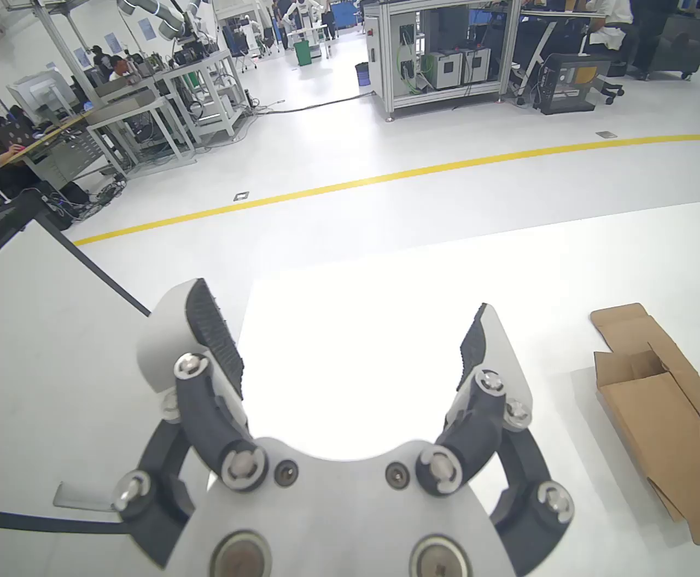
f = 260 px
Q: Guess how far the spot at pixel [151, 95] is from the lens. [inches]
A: Roughly 94.3 in
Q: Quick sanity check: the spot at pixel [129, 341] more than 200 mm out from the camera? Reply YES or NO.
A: YES
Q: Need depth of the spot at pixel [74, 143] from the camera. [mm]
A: Roughly 2470 mm
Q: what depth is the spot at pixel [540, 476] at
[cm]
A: Roughly 6.7 cm
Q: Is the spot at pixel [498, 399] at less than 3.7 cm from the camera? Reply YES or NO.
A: NO
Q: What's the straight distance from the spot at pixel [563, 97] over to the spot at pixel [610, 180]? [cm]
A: Roughly 115.9 cm
